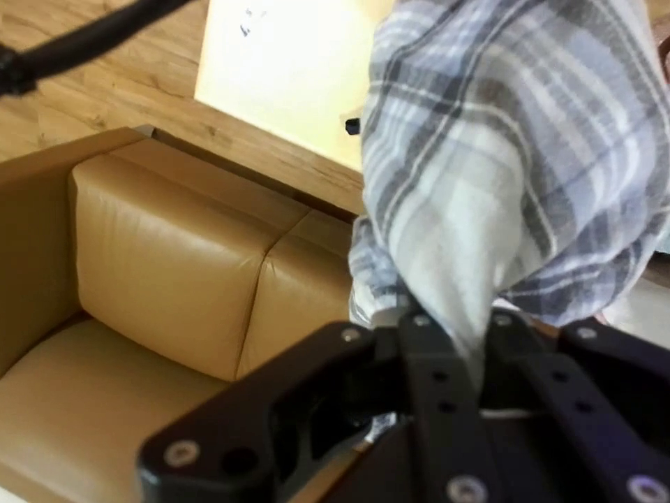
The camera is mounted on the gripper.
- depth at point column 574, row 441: 0.08 metres
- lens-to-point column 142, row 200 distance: 1.35 metres
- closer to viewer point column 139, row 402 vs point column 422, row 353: point column 422, row 353
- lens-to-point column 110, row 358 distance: 1.52 metres
